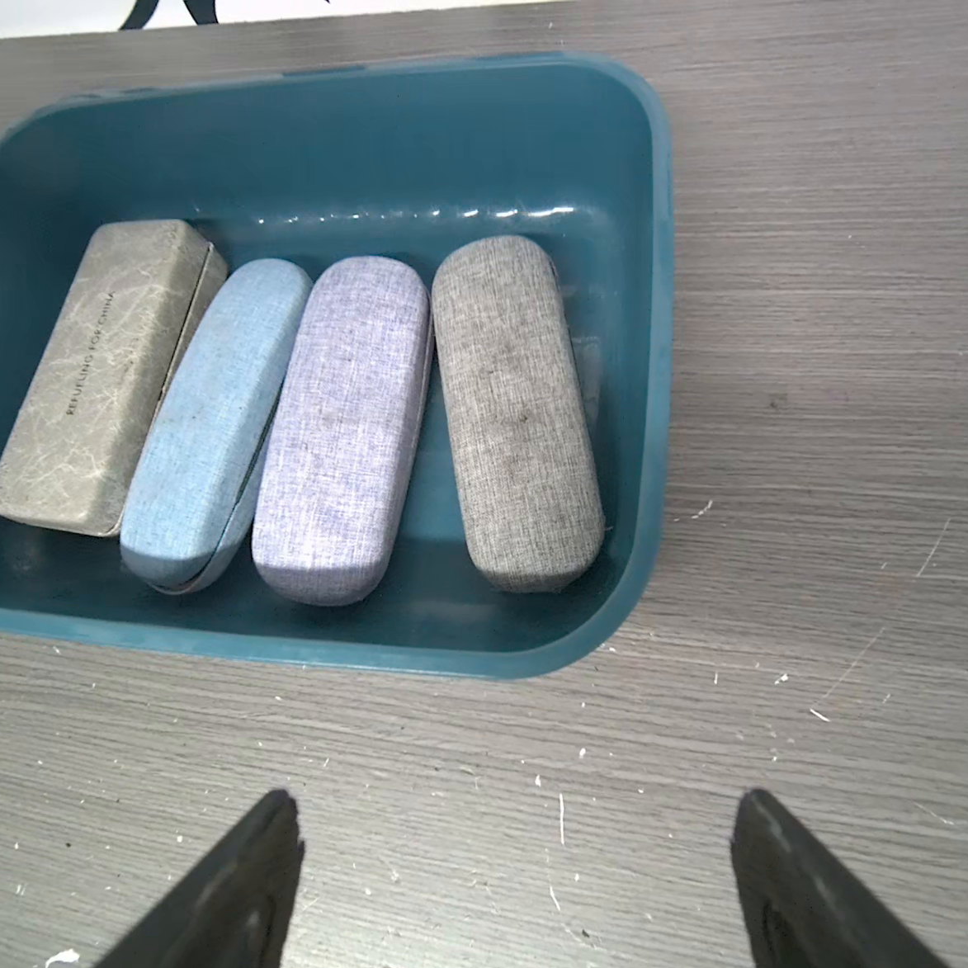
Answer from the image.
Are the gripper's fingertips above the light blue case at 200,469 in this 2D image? no
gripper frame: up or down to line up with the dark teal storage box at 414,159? up
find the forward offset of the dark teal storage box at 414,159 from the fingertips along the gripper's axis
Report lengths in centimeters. 26.1 cm
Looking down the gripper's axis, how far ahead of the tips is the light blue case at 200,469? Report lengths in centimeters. 15.3 cm
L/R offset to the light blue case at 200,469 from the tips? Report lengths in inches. 5.7 in to the left
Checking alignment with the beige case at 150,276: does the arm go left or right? left
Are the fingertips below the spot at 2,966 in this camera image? no
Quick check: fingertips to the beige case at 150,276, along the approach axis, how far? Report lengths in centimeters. 22.7 cm
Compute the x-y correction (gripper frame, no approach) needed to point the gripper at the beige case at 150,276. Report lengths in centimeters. 19.3 cm to the left, 5.6 cm up
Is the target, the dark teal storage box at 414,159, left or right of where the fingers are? left
